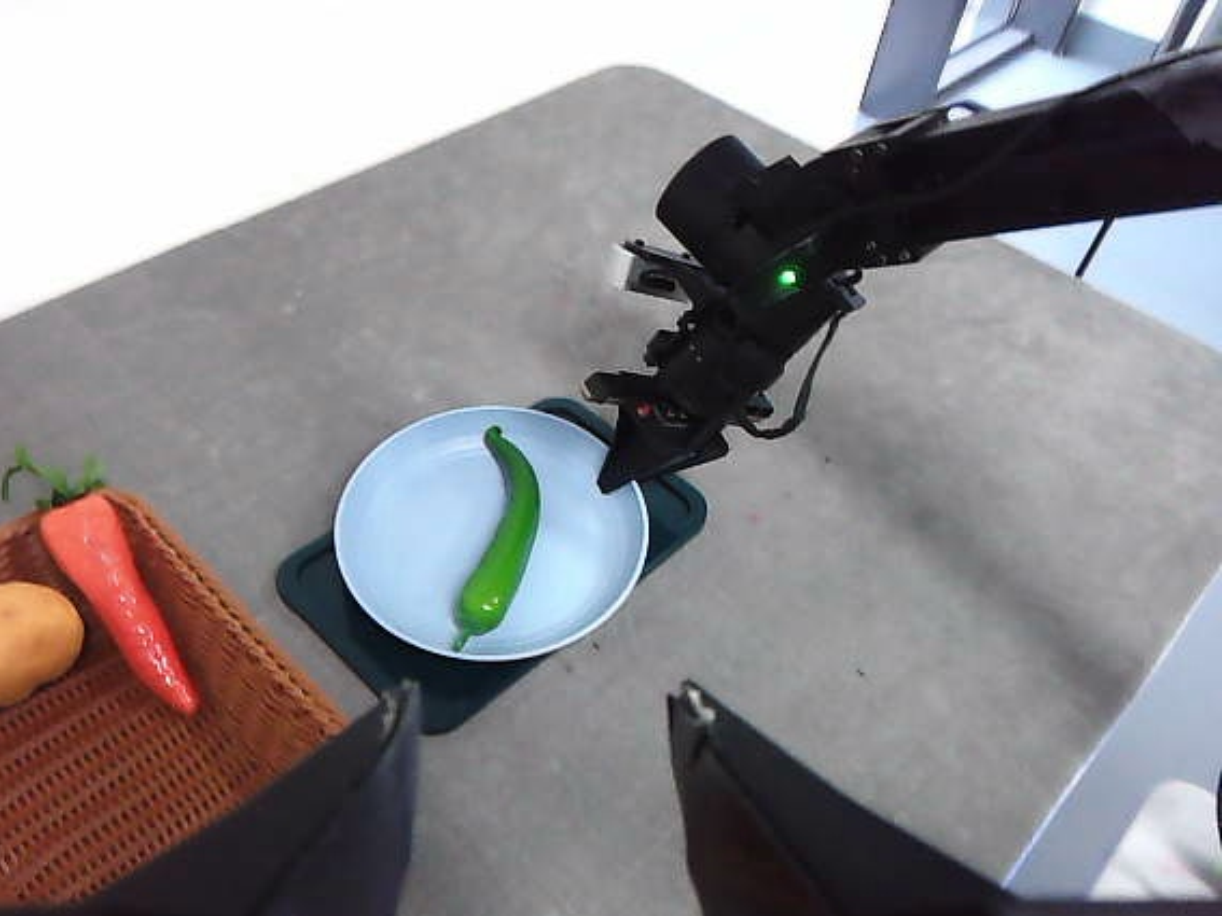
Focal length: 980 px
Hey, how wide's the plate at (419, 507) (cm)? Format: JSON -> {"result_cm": 20.6}
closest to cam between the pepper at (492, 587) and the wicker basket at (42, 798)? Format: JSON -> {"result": "wicker basket"}
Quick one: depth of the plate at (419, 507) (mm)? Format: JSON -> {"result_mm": 674}
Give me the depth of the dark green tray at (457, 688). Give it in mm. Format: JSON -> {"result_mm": 583}
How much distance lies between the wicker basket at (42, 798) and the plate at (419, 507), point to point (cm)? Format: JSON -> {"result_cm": 28.3}
